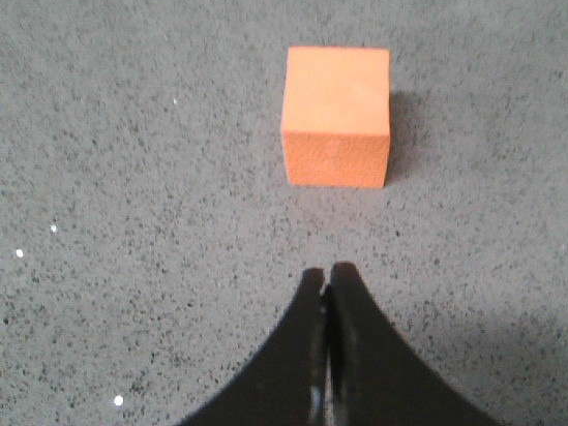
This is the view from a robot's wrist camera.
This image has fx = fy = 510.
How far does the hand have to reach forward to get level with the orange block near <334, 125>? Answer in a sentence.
Moving straight along its axis, the tool tip reaches the level of the orange block near <334, 125> after 16.2 centimeters.

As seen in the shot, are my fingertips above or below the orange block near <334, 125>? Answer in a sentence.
The fingertips appear below the orange block near <334, 125> in the shot.

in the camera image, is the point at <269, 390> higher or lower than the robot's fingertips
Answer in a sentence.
In the camera image, the point at <269, 390> appears lower than the robot's fingertips.

